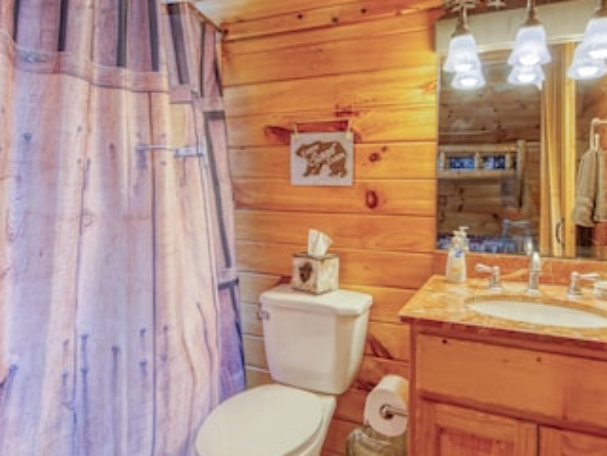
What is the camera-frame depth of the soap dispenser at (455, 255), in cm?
142.9
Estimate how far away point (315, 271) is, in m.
1.584
